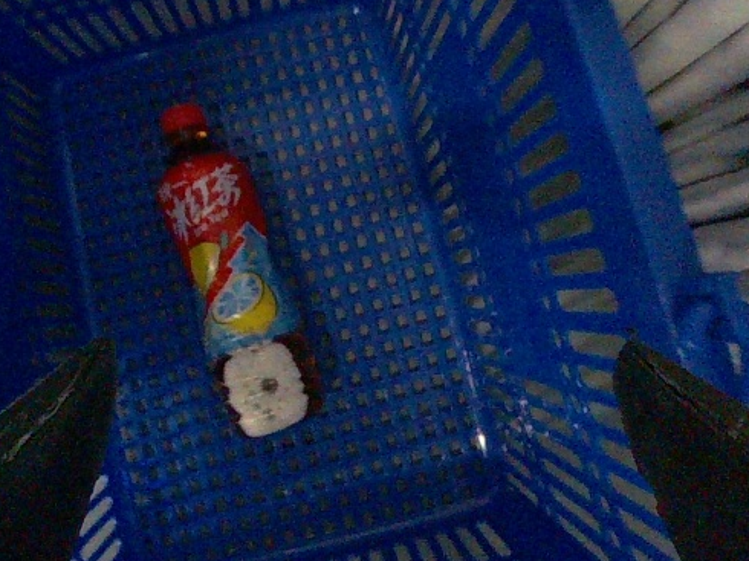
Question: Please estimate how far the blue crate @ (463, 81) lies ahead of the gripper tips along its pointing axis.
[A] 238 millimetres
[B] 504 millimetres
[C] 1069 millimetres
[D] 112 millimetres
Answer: [A]

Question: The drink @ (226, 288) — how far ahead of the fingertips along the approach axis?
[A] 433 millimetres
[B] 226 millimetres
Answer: [B]

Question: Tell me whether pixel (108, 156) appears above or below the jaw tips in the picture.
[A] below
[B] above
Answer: [B]

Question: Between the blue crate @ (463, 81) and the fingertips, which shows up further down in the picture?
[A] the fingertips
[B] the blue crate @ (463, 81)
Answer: [A]

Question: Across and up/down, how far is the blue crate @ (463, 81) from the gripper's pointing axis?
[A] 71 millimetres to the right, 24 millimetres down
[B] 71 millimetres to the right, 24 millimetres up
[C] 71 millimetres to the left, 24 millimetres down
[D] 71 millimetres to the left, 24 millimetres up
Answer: [A]

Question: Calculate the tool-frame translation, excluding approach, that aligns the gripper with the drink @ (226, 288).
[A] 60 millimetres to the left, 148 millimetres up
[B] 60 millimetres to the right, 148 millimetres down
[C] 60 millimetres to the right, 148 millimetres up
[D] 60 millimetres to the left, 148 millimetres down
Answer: [D]

